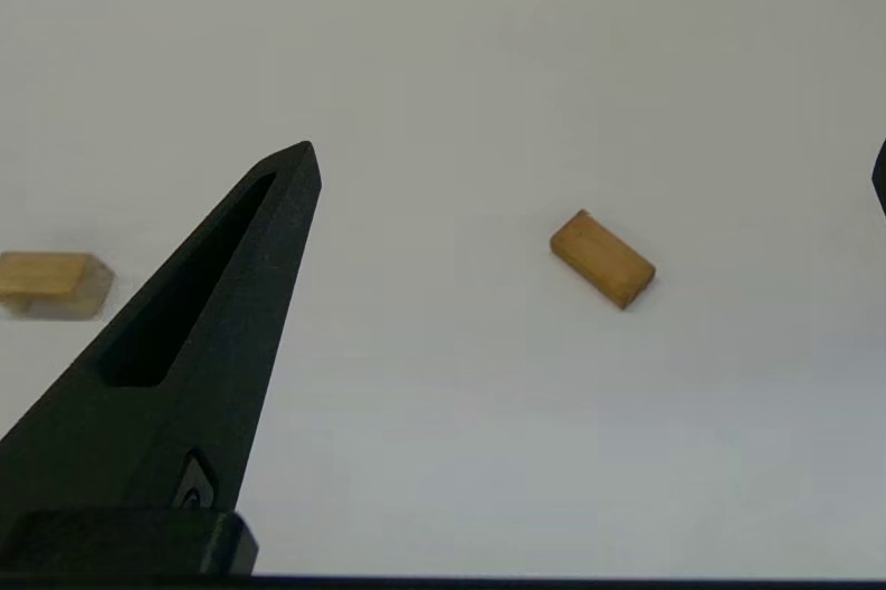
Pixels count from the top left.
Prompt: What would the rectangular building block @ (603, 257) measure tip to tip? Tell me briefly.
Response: The physical length of the rectangular building block @ (603, 257) comes to roughly 63 millimeters.

